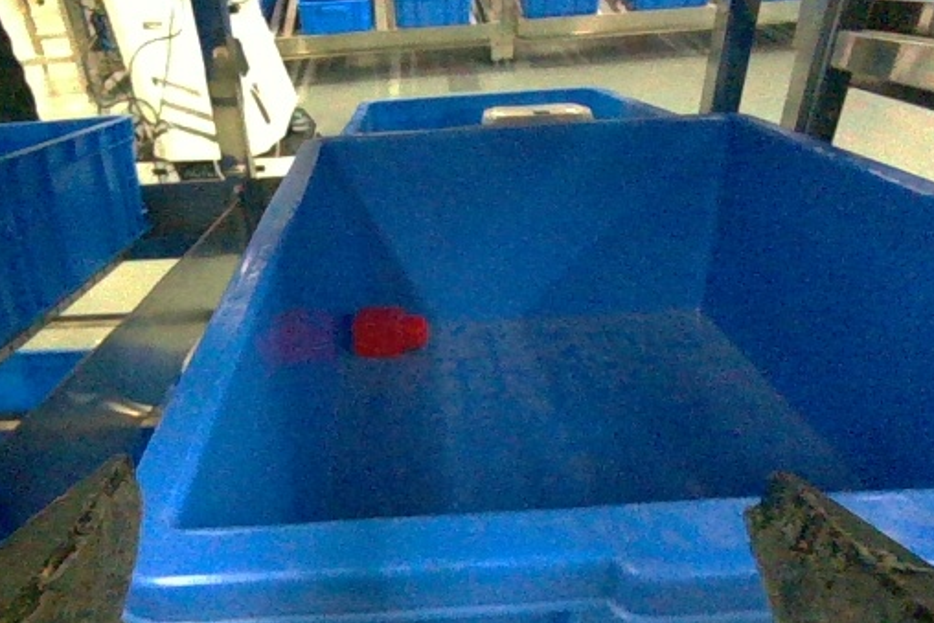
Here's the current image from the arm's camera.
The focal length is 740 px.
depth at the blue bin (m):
0.162
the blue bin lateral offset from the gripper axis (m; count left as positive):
-0.029
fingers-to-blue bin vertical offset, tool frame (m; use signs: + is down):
+0.058
